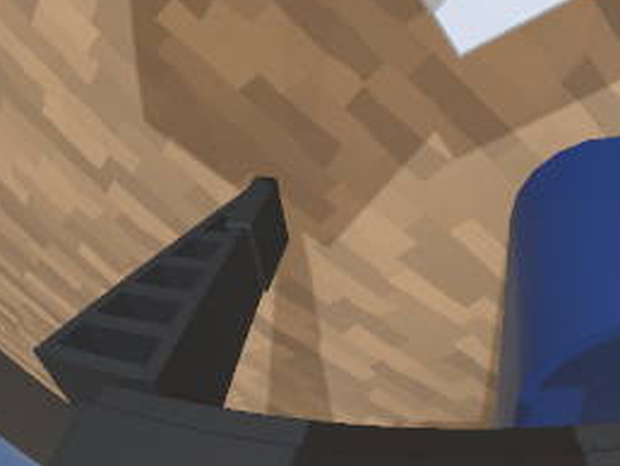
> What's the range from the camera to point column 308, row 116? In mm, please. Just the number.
134
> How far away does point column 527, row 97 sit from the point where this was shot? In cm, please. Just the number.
11.3
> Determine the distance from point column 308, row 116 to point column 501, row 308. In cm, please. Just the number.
8.6
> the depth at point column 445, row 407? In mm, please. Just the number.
207
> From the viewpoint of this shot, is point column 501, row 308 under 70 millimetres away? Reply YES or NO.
NO.
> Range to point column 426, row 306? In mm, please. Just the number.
168
